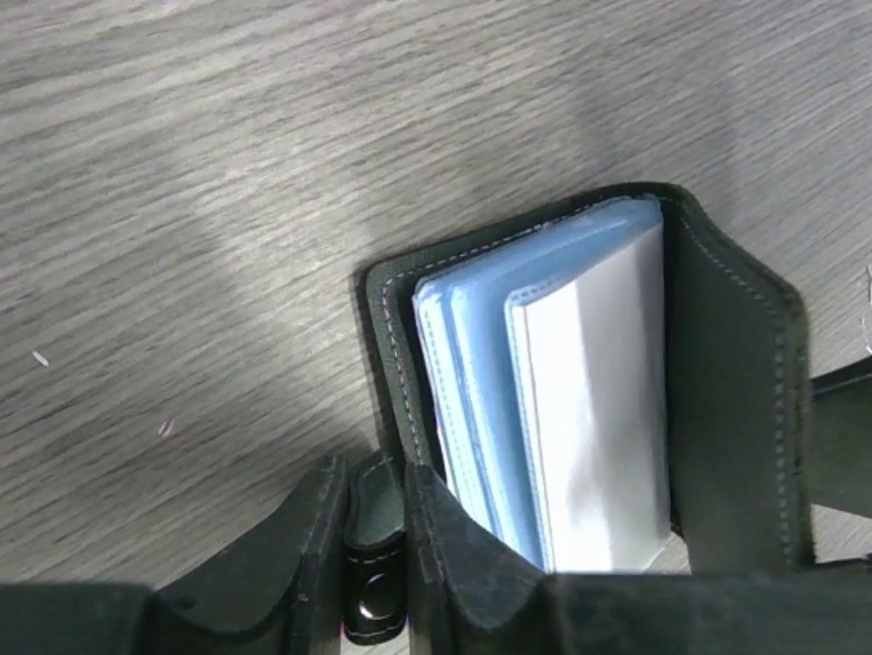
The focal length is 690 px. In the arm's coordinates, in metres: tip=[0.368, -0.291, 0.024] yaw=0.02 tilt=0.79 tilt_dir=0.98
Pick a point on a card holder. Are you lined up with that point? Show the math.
Card holder: at (740, 396)
Spot straight below the gripper: (362, 466)
Gap right in the picture ≈ 0.071 m
Gap up in the picture ≈ 0.016 m
Picture right, in the arm's axes = (cos(yaw), sin(yaw)) = (cos(0.02), sin(0.02)) = (1.000, 0.020)
Picture up, in the arm's axes = (-sin(yaw), cos(yaw)) = (-0.020, 1.000)
Move = gap right × picture right + gap up × picture up = 0.071 × (1.000, 0.020) + 0.016 × (-0.020, 1.000) = (0.071, 0.017) m
New position = tip + move = (0.368, -0.291) + (0.071, 0.017) = (0.439, -0.274) m
Distance to move = √(0.071² + 0.017²) = 0.073 m
Lined up (within 0.02 m)? 0.073 ≥ 0.02, so no
